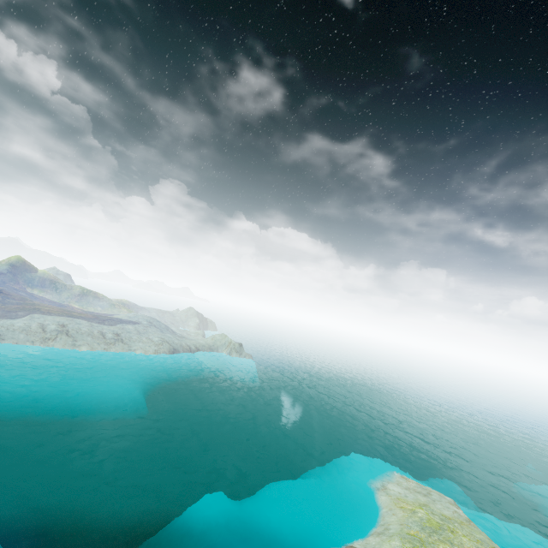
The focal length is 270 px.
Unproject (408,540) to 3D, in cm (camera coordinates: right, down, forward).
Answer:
(733, 1449, 1488)

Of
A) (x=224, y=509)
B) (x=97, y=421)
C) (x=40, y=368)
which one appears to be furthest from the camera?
(x=40, y=368)

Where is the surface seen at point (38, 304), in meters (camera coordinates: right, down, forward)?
(-40.25, 5.19, 46.75)

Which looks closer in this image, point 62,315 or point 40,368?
point 40,368

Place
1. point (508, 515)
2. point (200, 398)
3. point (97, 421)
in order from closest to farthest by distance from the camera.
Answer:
point (97, 421), point (508, 515), point (200, 398)

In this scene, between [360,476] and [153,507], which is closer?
[360,476]

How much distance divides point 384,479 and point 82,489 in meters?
28.4

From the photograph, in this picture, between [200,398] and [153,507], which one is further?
[200,398]

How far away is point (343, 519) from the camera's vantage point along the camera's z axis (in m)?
18.0

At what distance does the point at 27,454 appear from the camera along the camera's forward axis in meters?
26.3

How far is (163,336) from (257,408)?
74.4 ft

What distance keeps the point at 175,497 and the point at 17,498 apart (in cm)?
1365

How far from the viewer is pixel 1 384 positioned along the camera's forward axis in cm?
2777

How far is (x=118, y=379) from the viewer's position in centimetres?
3491

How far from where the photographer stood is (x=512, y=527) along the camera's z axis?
832 inches

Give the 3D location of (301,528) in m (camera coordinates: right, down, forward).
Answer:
(1.67, 15.28, 16.44)

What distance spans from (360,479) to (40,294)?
70417 millimetres

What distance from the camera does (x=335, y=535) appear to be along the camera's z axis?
16109 millimetres

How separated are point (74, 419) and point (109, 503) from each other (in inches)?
350

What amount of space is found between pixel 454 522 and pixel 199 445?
32032mm

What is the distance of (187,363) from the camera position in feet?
170

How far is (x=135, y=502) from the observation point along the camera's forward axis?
27.4 meters

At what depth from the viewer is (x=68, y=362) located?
36.2 metres
